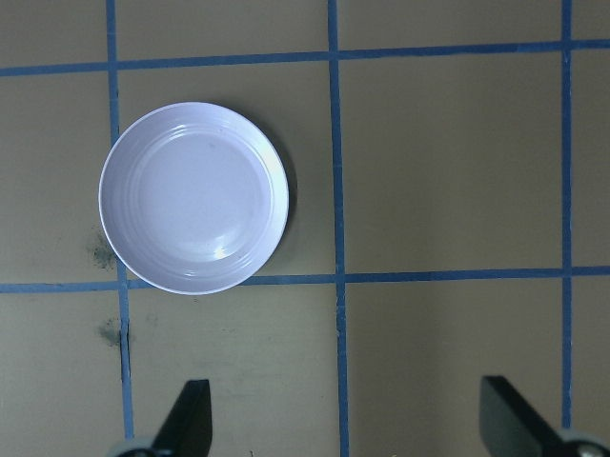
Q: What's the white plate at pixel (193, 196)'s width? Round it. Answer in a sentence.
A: The estimated width of the white plate at pixel (193, 196) is 20 cm.
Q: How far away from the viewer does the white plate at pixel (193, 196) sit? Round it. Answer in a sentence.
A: Measured from the camera, the white plate at pixel (193, 196) is 48 cm away.
